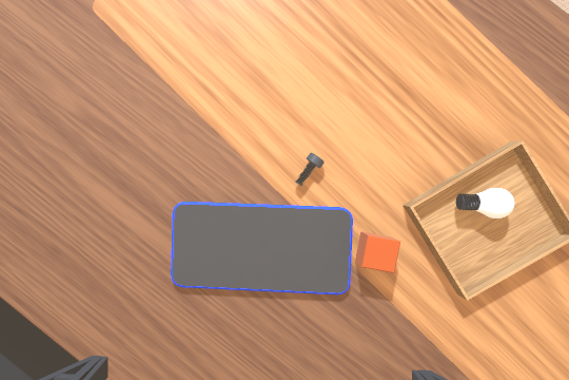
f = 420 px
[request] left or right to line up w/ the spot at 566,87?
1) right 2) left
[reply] 1
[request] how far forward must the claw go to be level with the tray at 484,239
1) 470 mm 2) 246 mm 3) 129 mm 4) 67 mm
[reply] 2
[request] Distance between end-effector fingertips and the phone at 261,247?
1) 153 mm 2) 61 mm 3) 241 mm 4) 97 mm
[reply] 3
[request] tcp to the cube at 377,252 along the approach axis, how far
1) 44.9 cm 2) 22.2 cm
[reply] 2
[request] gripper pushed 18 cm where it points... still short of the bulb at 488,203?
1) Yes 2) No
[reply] 1
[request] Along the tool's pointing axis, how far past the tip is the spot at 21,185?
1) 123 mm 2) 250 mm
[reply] 2
